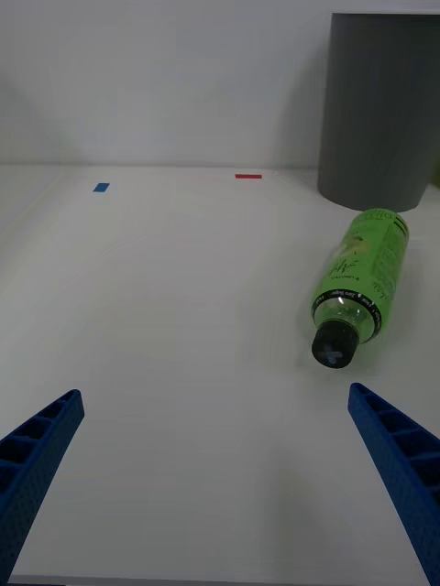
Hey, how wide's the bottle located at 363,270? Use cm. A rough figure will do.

approximately 6 cm

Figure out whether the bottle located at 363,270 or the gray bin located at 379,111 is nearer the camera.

the bottle

